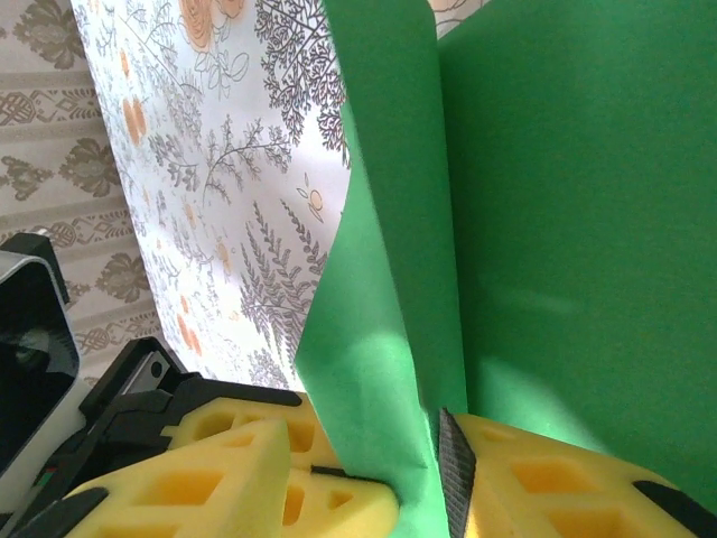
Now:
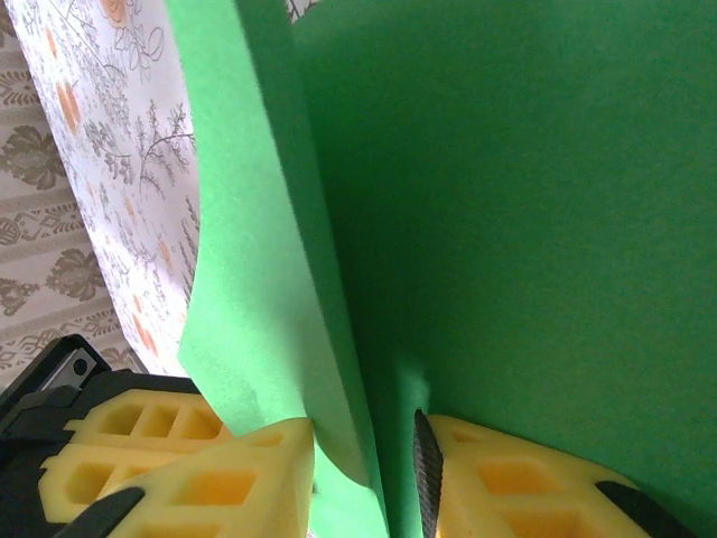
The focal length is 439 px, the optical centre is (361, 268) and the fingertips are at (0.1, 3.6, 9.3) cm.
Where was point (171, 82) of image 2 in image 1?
[252, 100]
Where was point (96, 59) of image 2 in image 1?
[173, 79]
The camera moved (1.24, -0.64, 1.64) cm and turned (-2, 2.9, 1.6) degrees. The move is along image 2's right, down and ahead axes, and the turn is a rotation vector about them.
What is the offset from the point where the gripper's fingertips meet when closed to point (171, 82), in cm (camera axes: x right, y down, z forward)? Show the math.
Match in image 1: (252, 100)
Lens distortion: small
Without the rotation = (252, 100) rotated by (2, -2.9, -1.6) degrees = (221, 83)
Shift in x = 221 − 171 = 50 px
Pixels from centre = 221 − 361 = -140 px
Depth = (focal length × move right − pixels from centre × move ahead) ÷ shift = (439 × 1.24 − (-140) × 1.64) ÷ 50 = (544.36 − (-229.6)) ÷ 50 = 773.96 ÷ 50 = 15.5 cm
Right of the camera ≈ -6.8 cm
Down from the camera ≈ -6.7 cm
From the fingertips = (right, down, depth) − fingertips = (-6.8, -6.7, 15.5) − (0.1, 3.6, 9.3) = (-6.9, -10.3, 6.2) cm
Between the fingers? no
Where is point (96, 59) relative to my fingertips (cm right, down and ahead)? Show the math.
Match in image 1: (173, 79)
Lens distortion: small
Without the rotation = (173, 79) rotated by (2, -2.9, -1.6) degrees = (137, 62)
Shift in x = 137 − 96 = 41 px
Pixels from centre = 137 − 361 = -224 px
Depth = (focal length × move right − pixels from centre × move ahead) ÷ shift = (439 × 1.24 − (-224) × 1.64) ÷ 41 = (544.36 − (-367.36)) ÷ 41 = 911.72 ÷ 41 = 22.2 cm
Right of the camera ≈ -13.6 cm
Down from the camera ≈ -10.7 cm
From the fingertips = (right, down, depth) − fingertips = (-13.6, -10.7, 22.2) − (0.1, 3.6, 9.3) = (-13.7, -14.3, 12.9) cm
Between the fingers? no
